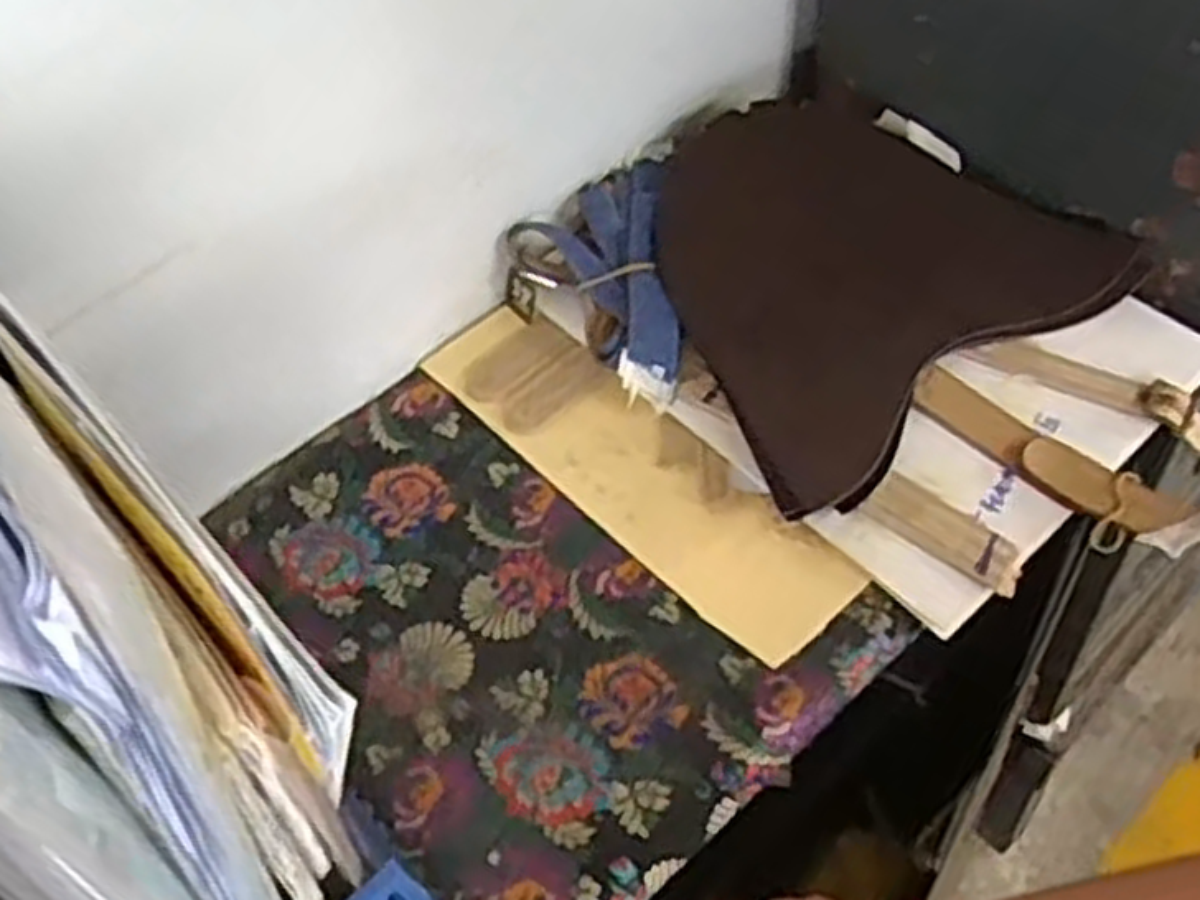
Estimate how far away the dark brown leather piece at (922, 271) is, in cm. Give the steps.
Edge pixels: (779, 512), (1132, 235)
Real size: about 27.2 cm
Size in pixels = sqrt((1132 - 779)^2 + (512 - 235)^2) = 449 px
Focal length: about 1190 px
Distance from the camera = focal length * real size / size in pixels = 1190 * 27.2 / 449 = 72.1 cm
